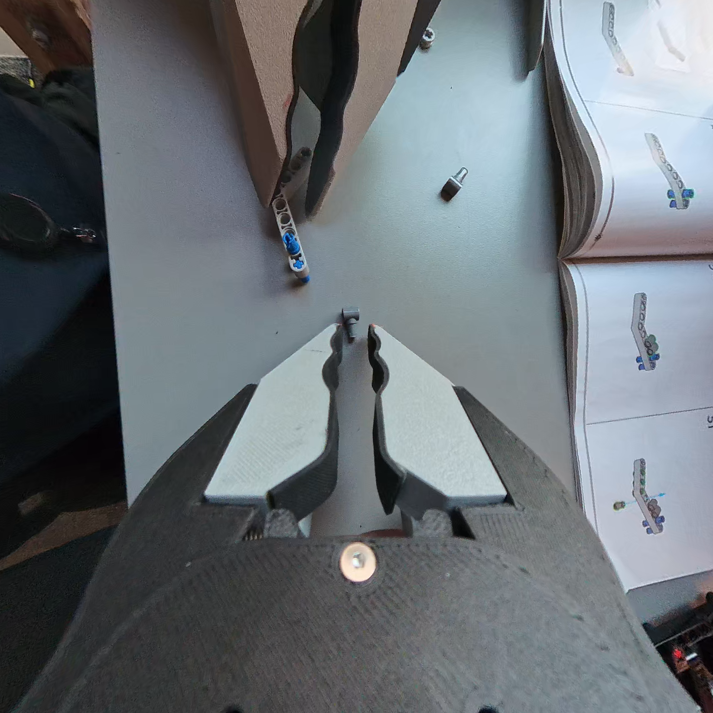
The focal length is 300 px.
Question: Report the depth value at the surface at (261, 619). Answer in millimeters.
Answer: That's 43 mm.

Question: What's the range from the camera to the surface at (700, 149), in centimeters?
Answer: Its depth is about 16.6 cm.

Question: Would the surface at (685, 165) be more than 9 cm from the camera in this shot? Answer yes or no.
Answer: Yes.

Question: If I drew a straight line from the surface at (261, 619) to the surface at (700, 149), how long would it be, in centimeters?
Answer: Roughly 28.2 cm in a straight line.

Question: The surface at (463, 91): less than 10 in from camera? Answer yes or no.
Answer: Yes.

